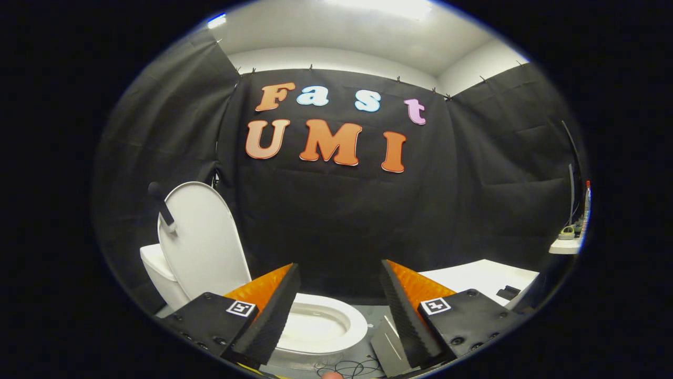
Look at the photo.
pixel <253, 225> further than 2m from cam
(A) No (B) Yes
(A)

Find the depth of pixel <289, 180>.
(A) 1.111m (B) 0.327m (C) 0.603m (D) 2.048m
(A)

From pixel <304, 123>, how far is pixel <253, 225>?
(A) 0.481m (B) 0.946m
(B)

Estimate the real-world distance between pixel <289, 180> and pixel <378, 163>.
(A) 0.606m (B) 0.315m (C) 1.166m
(A)

What's the distance from my viewpoint to pixel <226, 88>?
(A) 1.803m (B) 0.854m (C) 3.805m (D) 0.405m
(B)

Give the depth of pixel <318, 139> relative to the camera.
(A) 2.077m (B) 1.085m (C) 0.566m (D) 0.296m
(B)

What's the distance to pixel <378, 163> from the camera position?
(A) 1.853m (B) 1.080m
(B)

